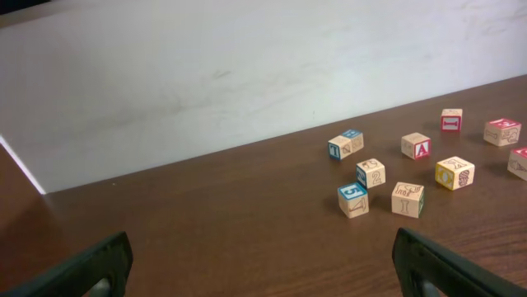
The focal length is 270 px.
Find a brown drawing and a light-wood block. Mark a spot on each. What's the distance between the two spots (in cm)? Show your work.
Brown drawing: at (405, 190), depth ≈ 33.3 cm
Light-wood block: at (454, 169), depth ≈ 34.7 cm
Difference across the image ≈ 7.7 cm
Depth difference = 34.7 - 33.3 = 1.4 cm
Total distance = sqrt(difference across the image^2 + depth difference^2) = sqrt(7.7^2 + 1.4^2) = 7.8 cm
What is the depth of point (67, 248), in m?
0.437
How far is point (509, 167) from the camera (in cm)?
36.4
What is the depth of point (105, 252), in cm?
7.9
